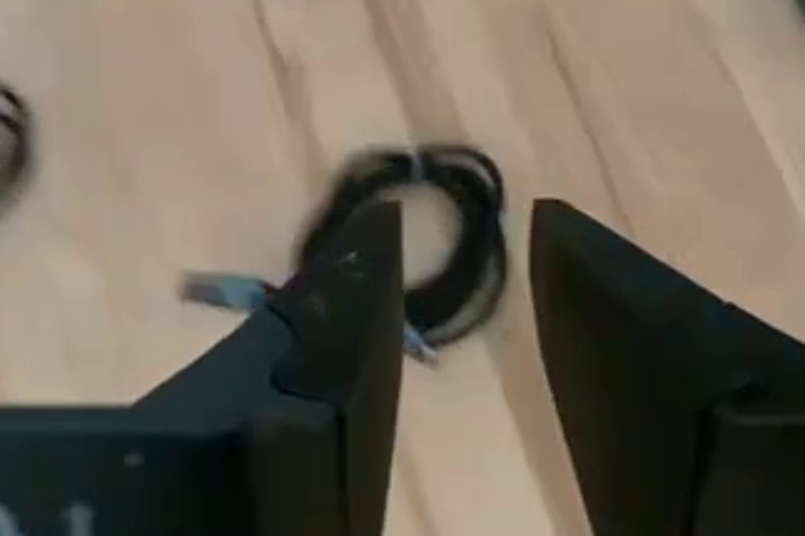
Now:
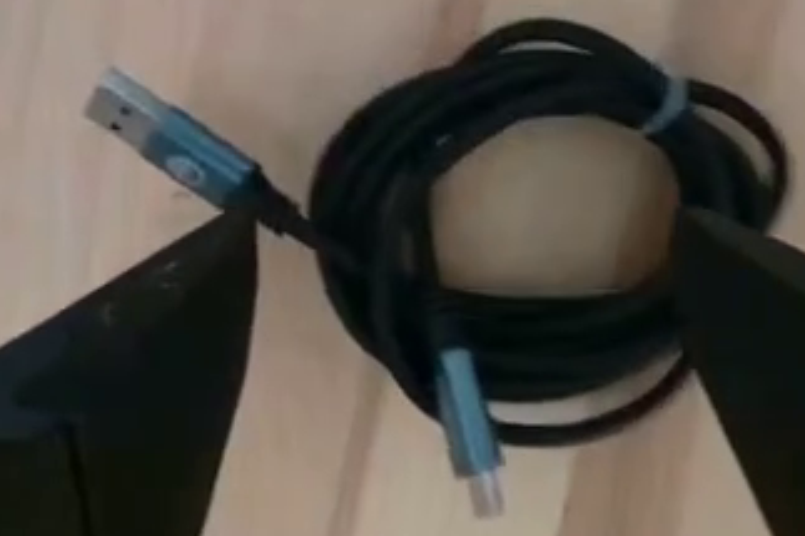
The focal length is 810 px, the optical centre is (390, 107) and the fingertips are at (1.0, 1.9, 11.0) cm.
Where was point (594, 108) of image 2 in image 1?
[397, 180]
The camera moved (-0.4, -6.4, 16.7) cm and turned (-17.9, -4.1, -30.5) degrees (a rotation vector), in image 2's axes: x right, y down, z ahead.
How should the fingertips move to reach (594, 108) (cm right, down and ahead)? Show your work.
Match in image 1: (397, 180)
Lens distortion: small
With the camera's turn undone = (397, 180) rotated by (17.9, 4.1, 30.5) degrees = (482, -56)
Parallax in y = -56 - 108 = -164 px
Pixels from centre = -56 - 107 = -163 px
Depth = (focal length * move down - pixels from centre * move ahead) / parallax = (810 * (-6.4) - (-163) * 16.7) / (-164) = (-5184 - (-2722.1)) / (-164) = -2461.9 / (-164) = 15.0 cm
Right of the camera = (x - centre x) * depth / focal length = (594 - 390) * 15.0 / 810 = 3.8 cm
Down from the camera = (y - centre y) * depth / focal length = (108 - 107) * 15.0 / 810 = 0.0 cm
From the fingertips = (right, down, depth) - fingertips = (3.8, 0.0, 15.0) - (1.0, 1.9, 11.0) = (2.8, -1.9, 4.0) cm
Between the fingers? no
